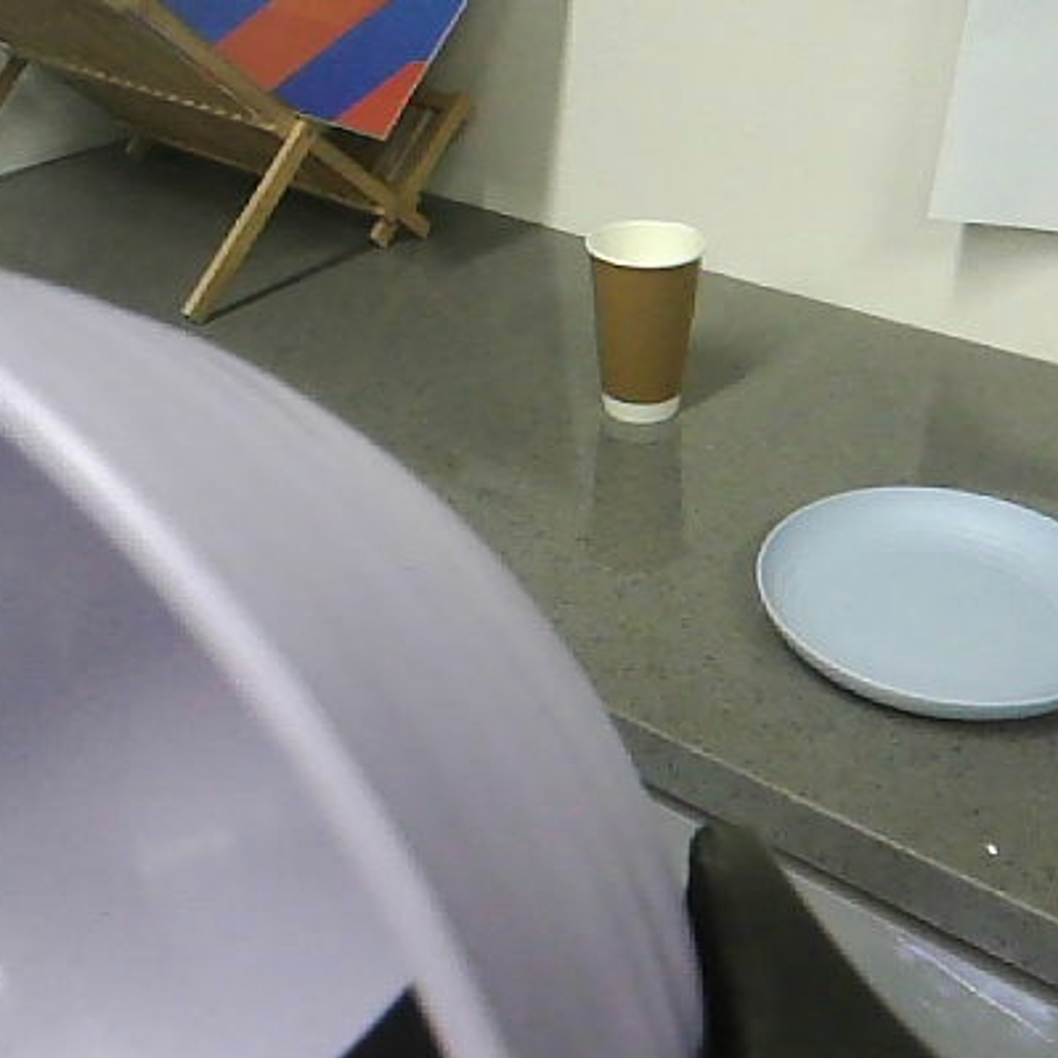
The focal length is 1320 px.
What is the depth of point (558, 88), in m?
1.259
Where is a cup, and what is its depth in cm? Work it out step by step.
Pixel: (643, 258)
Endpoints: (645, 221), (645, 422)
Span in the image = 422 - 221 = 201 px
Actual span ≈ 14.8 cm
Distance = focal length × actual span / span in the image = 1320 × 14.8 / 201 = 97.2 cm
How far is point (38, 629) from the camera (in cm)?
14.6
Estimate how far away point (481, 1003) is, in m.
0.069
